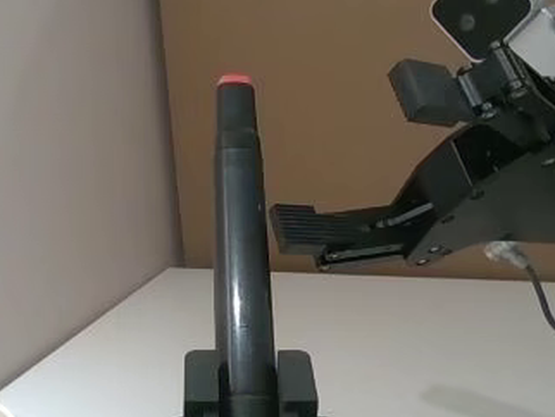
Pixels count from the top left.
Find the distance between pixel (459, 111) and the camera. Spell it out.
Eight inches
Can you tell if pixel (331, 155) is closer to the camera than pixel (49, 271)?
No
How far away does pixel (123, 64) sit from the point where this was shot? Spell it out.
Thirty inches
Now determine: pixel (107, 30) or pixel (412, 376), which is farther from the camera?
Pixel (107, 30)
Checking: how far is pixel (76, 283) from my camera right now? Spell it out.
Twenty-seven inches
